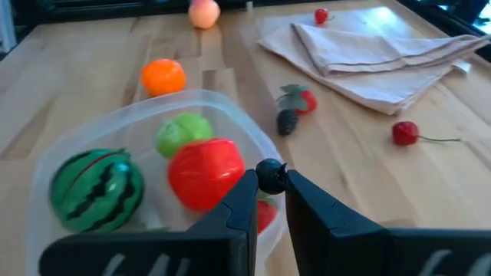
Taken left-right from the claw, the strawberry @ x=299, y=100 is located 0.041 m right.
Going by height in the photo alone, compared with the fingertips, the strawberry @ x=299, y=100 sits higher.
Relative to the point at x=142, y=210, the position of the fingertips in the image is higher.
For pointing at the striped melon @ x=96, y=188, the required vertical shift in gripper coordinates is down.
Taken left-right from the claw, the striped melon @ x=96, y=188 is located 0.107 m left.
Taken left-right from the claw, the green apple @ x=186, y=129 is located 0.065 m left.
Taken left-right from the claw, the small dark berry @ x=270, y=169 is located 0.002 m left.
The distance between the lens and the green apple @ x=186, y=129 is 0.209 m.
